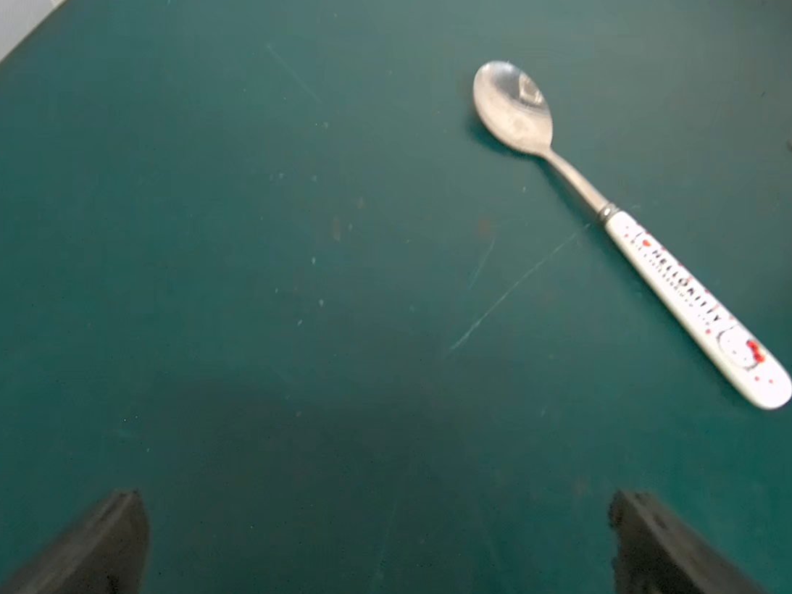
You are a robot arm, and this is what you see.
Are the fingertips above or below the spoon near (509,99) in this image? below
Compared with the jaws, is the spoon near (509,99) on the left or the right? right
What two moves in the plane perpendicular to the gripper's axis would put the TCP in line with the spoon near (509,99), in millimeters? right by 61, then up by 44
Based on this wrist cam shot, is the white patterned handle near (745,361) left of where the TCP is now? no
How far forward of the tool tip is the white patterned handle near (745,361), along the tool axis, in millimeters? 70
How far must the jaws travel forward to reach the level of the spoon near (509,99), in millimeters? 172
